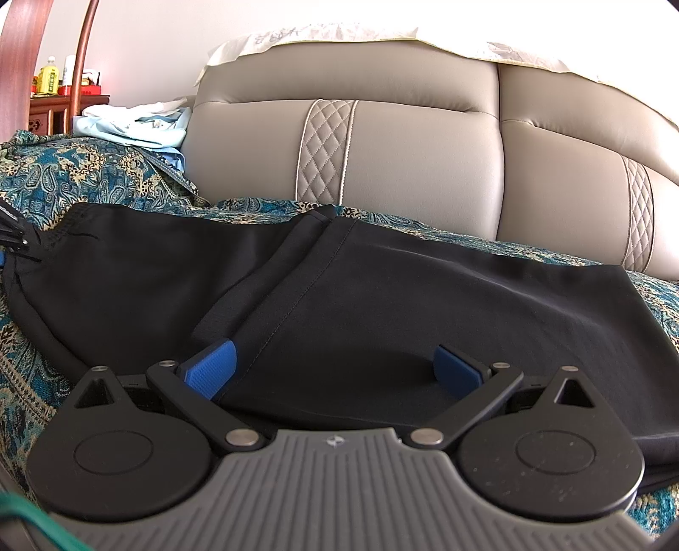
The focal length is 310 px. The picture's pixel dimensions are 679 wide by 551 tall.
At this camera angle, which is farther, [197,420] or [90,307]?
[90,307]

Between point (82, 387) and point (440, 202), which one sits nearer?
point (82, 387)

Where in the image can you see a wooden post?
[17,63]

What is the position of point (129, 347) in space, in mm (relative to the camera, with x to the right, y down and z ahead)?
(-111, 41, 140)

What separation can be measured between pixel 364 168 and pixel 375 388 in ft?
1.50

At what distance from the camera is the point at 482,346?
159 millimetres

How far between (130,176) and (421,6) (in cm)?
75.9

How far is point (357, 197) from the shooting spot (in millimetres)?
541

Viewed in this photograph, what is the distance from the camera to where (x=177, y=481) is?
4.1cm

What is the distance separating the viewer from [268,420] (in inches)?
4.52

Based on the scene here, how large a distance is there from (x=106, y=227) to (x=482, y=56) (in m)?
0.73

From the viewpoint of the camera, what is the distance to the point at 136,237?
25.3cm

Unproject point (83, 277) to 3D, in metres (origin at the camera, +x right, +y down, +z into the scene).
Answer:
(-0.203, 0.005, 0.195)

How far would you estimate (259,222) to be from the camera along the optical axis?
40.6 centimetres

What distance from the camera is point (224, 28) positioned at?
0.80m

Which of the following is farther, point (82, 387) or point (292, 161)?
point (292, 161)

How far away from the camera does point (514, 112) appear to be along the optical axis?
0.52m

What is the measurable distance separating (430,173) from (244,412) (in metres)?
0.50
